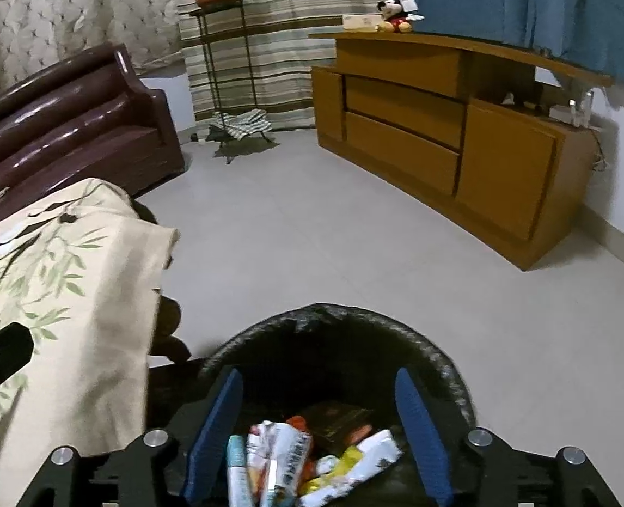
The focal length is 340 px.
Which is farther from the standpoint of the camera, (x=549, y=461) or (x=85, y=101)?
(x=85, y=101)

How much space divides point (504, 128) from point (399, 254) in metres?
0.541

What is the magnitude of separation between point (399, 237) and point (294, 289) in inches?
16.99

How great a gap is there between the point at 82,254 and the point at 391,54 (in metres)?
1.198

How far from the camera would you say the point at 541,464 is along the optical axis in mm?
58

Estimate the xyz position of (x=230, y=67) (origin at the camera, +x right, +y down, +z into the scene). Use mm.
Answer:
(-502, -1158, 1805)

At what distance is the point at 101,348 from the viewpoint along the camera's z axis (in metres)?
0.173

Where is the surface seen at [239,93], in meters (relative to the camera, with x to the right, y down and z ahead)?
(-0.454, -1.014, 1.914)

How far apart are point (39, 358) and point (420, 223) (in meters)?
1.241

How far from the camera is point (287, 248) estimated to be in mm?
1195

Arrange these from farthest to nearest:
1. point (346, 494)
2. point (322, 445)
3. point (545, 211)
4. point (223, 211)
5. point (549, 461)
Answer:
point (223, 211)
point (545, 211)
point (322, 445)
point (346, 494)
point (549, 461)

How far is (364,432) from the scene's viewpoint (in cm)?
28.3

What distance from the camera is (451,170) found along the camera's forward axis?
3.618 ft

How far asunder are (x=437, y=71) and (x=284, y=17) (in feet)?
4.203

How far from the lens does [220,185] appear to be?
65.58 inches

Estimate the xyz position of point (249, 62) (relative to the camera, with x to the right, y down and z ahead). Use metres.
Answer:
(-0.378, -1.167, 1.789)

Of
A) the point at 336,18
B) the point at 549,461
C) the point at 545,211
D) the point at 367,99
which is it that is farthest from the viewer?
the point at 336,18

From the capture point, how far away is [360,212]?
1321 millimetres

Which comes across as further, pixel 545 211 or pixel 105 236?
pixel 545 211

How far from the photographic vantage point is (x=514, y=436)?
57.2 centimetres

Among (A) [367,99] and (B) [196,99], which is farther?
(B) [196,99]

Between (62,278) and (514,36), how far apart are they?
1.622 m

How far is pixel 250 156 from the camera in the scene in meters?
1.925
